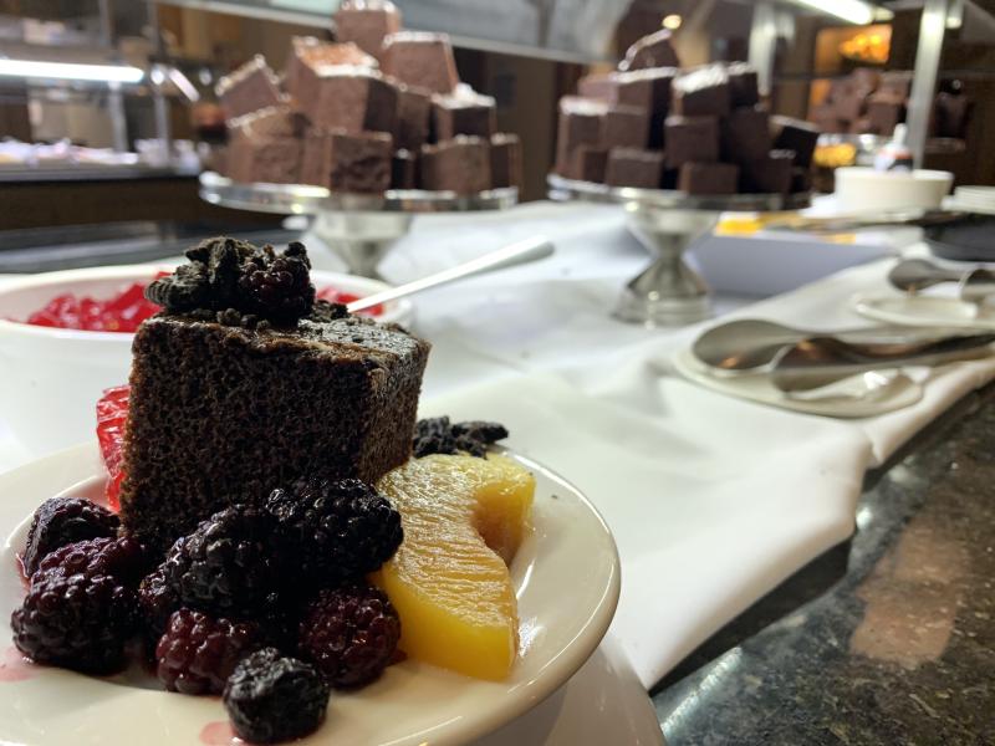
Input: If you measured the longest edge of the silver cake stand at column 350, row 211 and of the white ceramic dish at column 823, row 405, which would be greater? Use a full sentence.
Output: Going by longest dimension, the larger of the silver cake stand at column 350, row 211 and the white ceramic dish at column 823, row 405 is the silver cake stand.
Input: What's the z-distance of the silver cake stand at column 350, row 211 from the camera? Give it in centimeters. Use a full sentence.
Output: The camera's distance to the silver cake stand at column 350, row 211 comes out to 103.4 centimetres.
